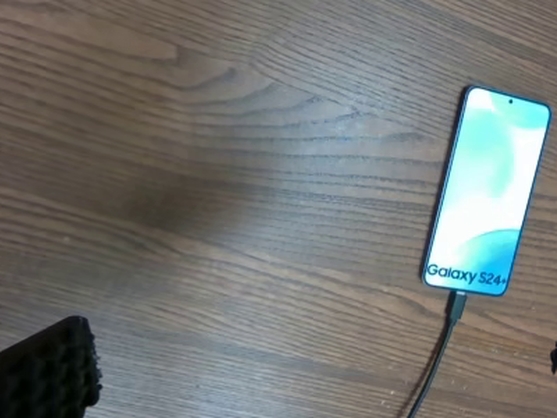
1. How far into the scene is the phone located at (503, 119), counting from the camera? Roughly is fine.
13 inches.
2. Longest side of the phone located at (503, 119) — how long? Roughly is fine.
6 inches.
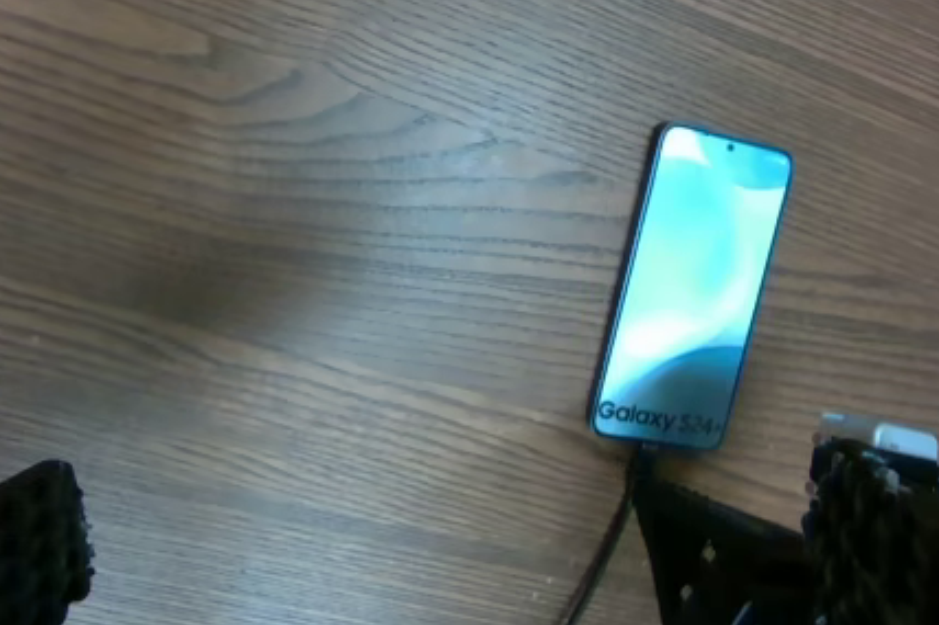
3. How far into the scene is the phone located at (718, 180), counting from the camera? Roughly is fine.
14 inches.
